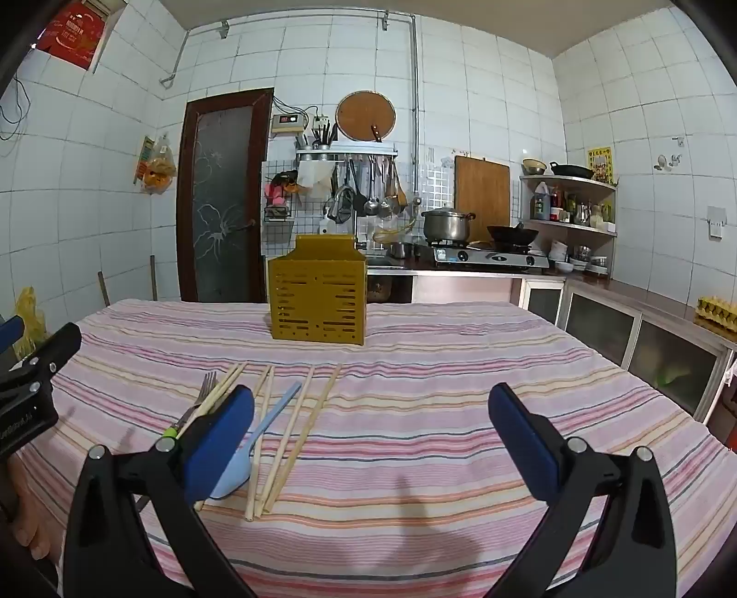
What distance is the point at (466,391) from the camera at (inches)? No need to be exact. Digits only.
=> 12
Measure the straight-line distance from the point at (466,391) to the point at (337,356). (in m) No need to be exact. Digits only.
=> 0.18
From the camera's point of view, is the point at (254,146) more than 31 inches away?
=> yes
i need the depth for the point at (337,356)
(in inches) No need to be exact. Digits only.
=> 15
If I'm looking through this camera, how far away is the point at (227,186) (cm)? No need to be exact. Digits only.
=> 153
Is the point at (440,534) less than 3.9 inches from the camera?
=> no
